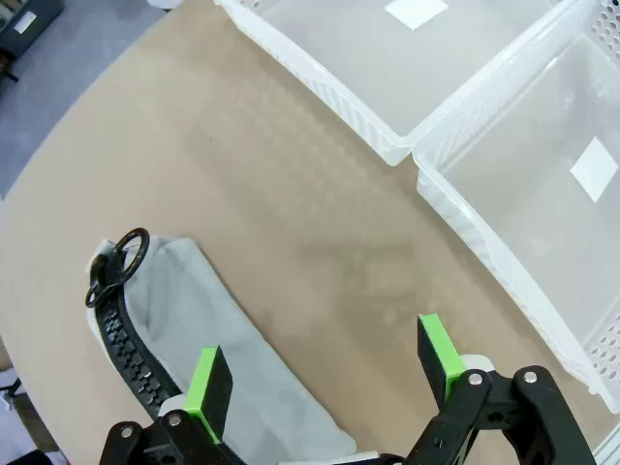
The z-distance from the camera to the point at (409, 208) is 243 mm.
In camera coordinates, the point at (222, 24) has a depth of 283 mm.
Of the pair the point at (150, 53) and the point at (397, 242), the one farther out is the point at (150, 53).
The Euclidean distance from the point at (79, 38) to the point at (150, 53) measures 1895 mm.
